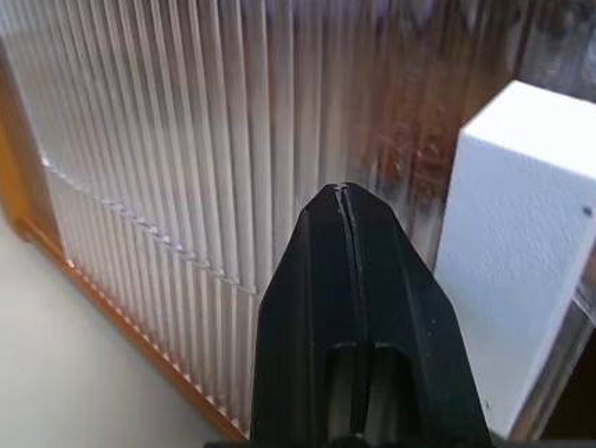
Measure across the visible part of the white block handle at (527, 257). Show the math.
Real size ≈ 2.2 cm
Edges: (443, 223), (580, 279)
Size in pixels = sqrt((580 - 443)^2 + (279 - 223)^2) = 148 px
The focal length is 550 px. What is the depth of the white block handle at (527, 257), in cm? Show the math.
Distance = focal length * real size / size in pixels = 550 * 2.2 / 148 = 8.2 cm
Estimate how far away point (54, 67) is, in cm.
17.9
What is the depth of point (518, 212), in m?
0.08
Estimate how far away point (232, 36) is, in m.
0.12
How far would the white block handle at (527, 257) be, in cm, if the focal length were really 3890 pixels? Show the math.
Distance = focal length * real size / size in pixels = 3890 * 2.2 / 148 = 57.8 cm
